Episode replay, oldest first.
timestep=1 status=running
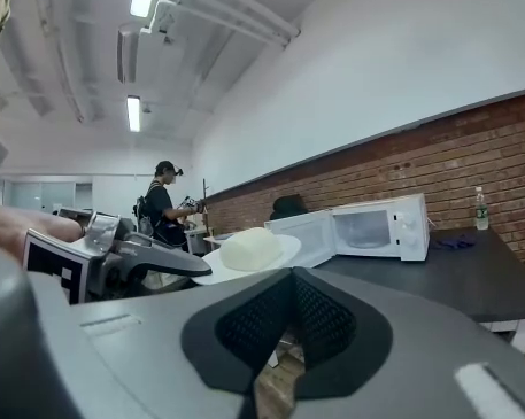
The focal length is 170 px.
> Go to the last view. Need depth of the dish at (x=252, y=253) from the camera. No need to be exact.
It's roughly 0.24 metres from the lens.
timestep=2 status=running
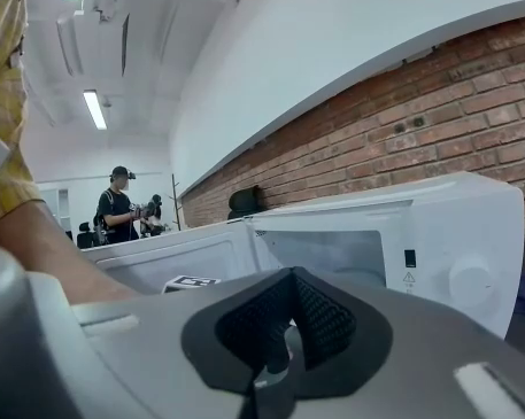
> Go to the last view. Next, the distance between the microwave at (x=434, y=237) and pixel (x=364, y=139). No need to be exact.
It's about 0.61 metres.
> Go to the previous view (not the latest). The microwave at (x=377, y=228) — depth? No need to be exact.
Around 0.72 metres.
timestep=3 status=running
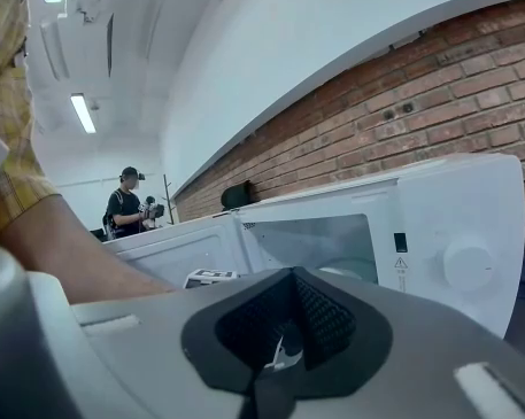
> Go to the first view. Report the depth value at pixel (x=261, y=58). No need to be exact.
Roughly 1.78 metres.
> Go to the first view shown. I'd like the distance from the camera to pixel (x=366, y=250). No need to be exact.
Maybe 0.72 metres.
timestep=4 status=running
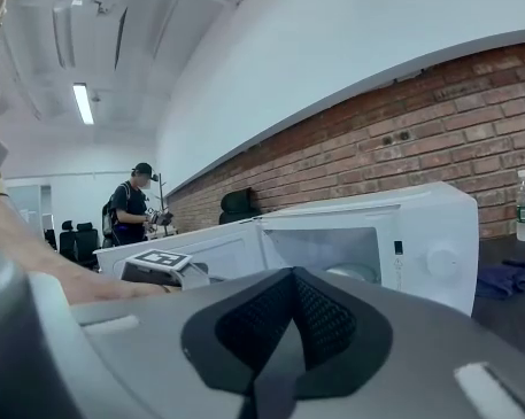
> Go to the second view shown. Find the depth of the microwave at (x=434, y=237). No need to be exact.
That's 0.11 metres.
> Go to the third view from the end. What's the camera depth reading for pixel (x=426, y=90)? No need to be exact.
The depth is 0.33 metres.
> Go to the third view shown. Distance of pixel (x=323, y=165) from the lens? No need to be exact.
Depth: 0.73 metres.
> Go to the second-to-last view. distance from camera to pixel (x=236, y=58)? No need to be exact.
The depth is 0.85 metres.
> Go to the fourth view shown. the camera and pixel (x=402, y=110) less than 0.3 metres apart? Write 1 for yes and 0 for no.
0
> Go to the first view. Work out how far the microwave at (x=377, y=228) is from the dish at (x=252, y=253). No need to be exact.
Roughly 0.74 metres in a straight line.
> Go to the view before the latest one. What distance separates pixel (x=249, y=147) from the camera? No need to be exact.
The depth is 1.15 metres.
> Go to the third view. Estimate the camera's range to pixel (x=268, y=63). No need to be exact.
Roughly 0.67 metres from the viewpoint.
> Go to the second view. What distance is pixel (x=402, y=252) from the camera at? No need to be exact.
About 0.16 metres from the camera.
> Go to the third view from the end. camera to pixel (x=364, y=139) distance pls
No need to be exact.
Around 0.57 metres.
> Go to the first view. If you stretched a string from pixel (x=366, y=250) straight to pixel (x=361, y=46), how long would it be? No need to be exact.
Roughly 1.41 metres.
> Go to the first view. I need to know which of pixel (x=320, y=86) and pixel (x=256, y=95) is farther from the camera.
Pixel (x=256, y=95), I'd say.
